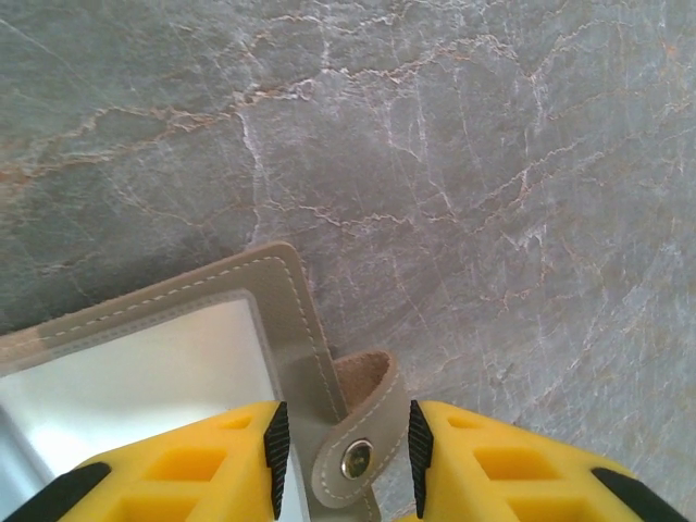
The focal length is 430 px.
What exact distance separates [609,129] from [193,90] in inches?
9.21

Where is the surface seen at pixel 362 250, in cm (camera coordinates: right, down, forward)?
(0.7, -0.4, 15.2)

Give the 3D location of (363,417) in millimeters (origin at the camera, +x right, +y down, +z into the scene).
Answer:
(5, 38, 106)

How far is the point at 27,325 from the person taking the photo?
3.91 inches

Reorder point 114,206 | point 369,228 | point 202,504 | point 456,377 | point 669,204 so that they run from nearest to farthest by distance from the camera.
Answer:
point 202,504 < point 114,206 < point 369,228 < point 456,377 < point 669,204

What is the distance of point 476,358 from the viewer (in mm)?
196

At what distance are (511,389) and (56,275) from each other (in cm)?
20.1

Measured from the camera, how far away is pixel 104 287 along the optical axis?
108 mm

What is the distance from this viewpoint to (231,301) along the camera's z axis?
0.126m

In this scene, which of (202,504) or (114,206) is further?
(114,206)

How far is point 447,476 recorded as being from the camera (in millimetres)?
64

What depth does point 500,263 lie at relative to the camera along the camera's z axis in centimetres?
19.9

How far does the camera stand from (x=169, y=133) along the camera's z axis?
0.112 m

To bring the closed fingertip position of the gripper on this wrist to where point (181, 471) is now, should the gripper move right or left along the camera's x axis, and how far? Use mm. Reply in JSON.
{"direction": "left", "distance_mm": 28}

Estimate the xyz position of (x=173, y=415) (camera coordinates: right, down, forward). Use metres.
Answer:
(-0.048, 0.044, 0.120)

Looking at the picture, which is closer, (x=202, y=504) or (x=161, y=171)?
(x=202, y=504)

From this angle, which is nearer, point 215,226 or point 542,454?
point 542,454

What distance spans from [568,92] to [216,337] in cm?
20.6

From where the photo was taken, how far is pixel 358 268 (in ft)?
0.500

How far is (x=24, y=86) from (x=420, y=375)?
157 mm

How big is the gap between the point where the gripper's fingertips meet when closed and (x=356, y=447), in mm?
16

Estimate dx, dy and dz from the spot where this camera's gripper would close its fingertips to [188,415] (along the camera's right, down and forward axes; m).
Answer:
(-0.046, 0.010, 0.029)

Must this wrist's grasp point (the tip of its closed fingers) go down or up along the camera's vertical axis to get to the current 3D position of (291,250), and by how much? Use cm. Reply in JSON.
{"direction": "up", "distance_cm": 3.8}

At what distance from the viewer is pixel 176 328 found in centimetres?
11.8

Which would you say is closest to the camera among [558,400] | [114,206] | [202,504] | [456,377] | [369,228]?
[202,504]

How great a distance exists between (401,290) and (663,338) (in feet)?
0.915

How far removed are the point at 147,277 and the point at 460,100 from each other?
13.5cm
